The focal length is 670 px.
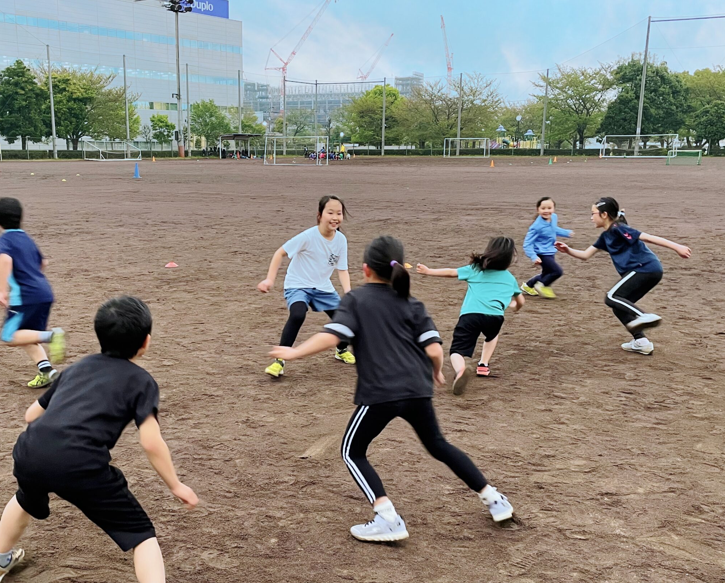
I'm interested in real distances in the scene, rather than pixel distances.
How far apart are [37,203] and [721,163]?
41976 mm

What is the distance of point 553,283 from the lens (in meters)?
9.88

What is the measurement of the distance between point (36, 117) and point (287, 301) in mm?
63106

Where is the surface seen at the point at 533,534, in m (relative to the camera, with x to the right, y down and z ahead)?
(0.86, 1.23, 3.36)

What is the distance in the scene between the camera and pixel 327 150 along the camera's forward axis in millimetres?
52208

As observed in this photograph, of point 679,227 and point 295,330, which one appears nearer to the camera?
point 295,330

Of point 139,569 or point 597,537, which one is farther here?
point 597,537

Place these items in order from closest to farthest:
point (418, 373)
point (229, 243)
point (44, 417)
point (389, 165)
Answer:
point (44, 417)
point (418, 373)
point (229, 243)
point (389, 165)

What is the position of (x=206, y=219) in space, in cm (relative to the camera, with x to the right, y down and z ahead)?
(-369, -170, 1618)

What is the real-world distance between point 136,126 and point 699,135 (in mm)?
59018

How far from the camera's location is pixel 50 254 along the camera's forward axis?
11345 millimetres

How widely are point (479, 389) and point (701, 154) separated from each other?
51.2m

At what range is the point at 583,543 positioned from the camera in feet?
10.7

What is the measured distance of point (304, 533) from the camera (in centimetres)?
341

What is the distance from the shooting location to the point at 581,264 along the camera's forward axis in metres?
11.3

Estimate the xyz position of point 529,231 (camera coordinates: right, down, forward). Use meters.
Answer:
(2.20, -0.79, 8.85)

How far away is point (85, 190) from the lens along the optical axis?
24.6 meters

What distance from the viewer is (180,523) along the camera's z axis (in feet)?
11.5

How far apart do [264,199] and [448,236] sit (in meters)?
9.42

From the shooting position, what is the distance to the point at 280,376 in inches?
228

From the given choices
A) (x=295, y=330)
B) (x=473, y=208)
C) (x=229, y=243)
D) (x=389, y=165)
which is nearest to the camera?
(x=295, y=330)

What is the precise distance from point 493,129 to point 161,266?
72.8m
